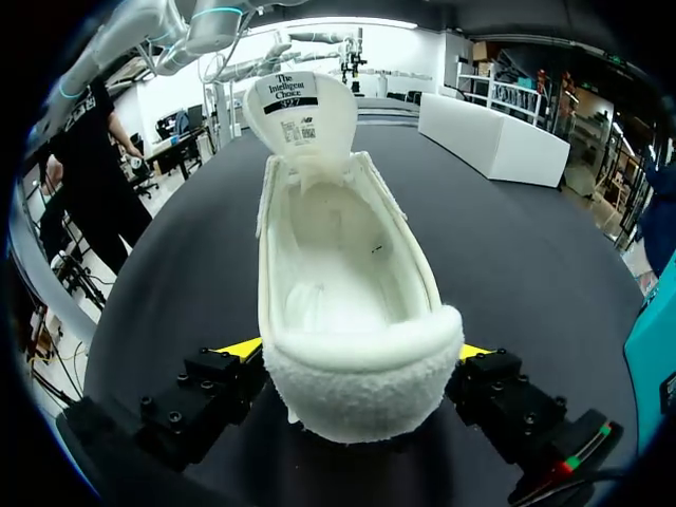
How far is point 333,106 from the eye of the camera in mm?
114

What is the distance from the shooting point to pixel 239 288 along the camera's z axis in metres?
0.19

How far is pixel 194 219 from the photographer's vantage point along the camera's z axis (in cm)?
28.0

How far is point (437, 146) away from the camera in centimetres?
51.5

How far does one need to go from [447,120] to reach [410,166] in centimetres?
23.0

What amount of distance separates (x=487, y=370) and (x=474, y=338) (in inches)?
4.22

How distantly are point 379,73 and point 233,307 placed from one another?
402.6cm

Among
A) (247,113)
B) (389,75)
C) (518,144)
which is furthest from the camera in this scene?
(389,75)

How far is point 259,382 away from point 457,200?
332mm

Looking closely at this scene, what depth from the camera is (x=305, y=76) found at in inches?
3.69

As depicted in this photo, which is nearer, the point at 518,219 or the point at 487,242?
the point at 487,242

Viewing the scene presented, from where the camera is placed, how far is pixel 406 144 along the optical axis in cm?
50.9

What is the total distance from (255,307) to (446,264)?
0.606 ft

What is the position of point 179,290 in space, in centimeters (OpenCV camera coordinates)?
(-18.9, 3.4, 18.4)

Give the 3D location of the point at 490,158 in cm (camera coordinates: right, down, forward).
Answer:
(27.3, -20.2, 34.9)

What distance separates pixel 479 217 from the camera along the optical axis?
274 mm

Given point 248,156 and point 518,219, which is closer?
point 518,219

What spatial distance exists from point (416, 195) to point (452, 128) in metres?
0.31

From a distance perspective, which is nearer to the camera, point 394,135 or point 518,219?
point 518,219

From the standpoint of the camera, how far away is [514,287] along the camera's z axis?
186 millimetres

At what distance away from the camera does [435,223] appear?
259 mm

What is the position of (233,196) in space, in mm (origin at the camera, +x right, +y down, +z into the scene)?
(-198, -104, 319)

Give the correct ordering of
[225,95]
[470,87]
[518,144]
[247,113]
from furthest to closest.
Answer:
[470,87] → [225,95] → [518,144] → [247,113]
